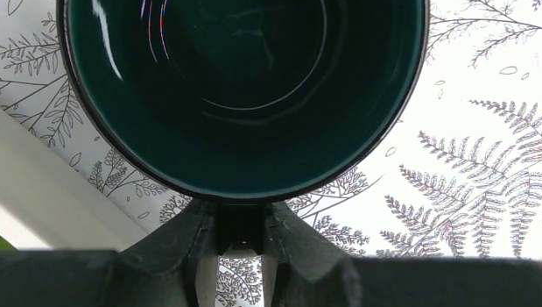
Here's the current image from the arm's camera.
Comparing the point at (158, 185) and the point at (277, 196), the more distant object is the point at (158, 185).
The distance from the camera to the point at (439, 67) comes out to 185mm.
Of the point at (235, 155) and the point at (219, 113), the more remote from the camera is the point at (219, 113).
